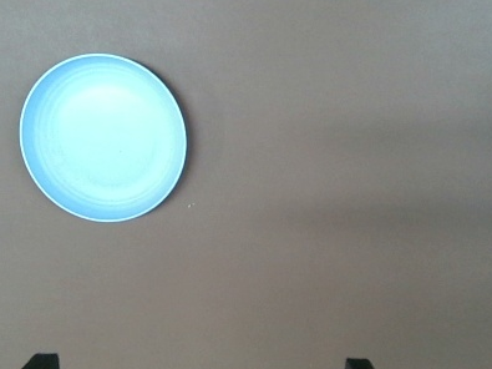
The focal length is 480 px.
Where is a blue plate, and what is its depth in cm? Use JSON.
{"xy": [102, 137], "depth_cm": 58.5}
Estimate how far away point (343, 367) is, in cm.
66.6
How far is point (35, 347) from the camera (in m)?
0.671
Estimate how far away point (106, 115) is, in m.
0.578
